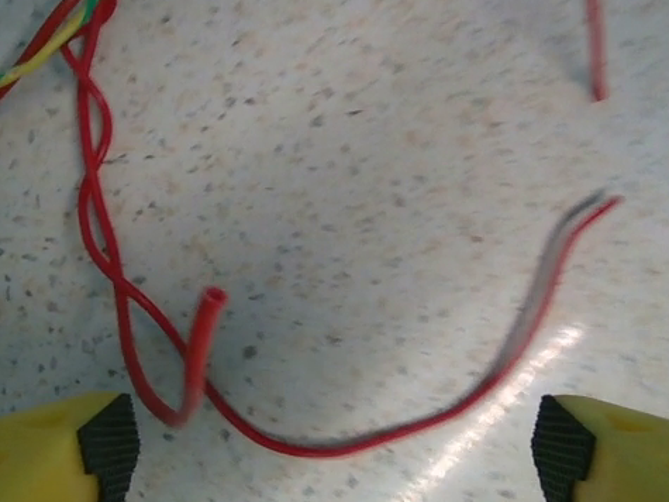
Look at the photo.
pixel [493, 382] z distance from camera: 16.8 centimeters
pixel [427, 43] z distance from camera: 17.4 centimeters
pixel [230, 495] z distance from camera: 15.2 centimeters
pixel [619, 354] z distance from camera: 17.7 centimeters
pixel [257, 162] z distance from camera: 16.1 centimeters
